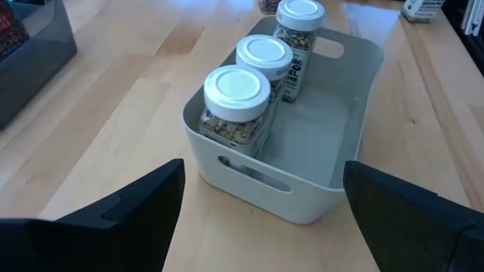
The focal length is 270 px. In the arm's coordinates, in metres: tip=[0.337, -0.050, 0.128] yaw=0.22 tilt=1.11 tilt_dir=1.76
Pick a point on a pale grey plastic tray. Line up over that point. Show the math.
Pale grey plastic tray: at (290, 183)
Spot straight below the gripper: (236, 269)
Error right in the picture ≈ 0.034 m
Error up in the picture ≈ 0.036 m
Picture right, in the arm's axes = (cos(yaw), sin(yaw)) = (cos(0.22), sin(0.22)) = (0.976, 0.218)
Picture up, in the arm's axes = (-sin(yaw), cos(yaw)) = (-0.218, 0.976)
Move = error right · picture right + error up · picture up = 0.034 · (0.976, 0.218) + 0.036 · (-0.218, 0.976) = (0.025, 0.043) m
Target = tip + move = (0.337, -0.050) + (0.025, 0.043) = (0.362, -0.007) m
Distance to move = √(0.025² + 0.043²) = 0.050 m
Lined up before moving (within 0.02 m)? 0.050 ≥ 0.02, so no
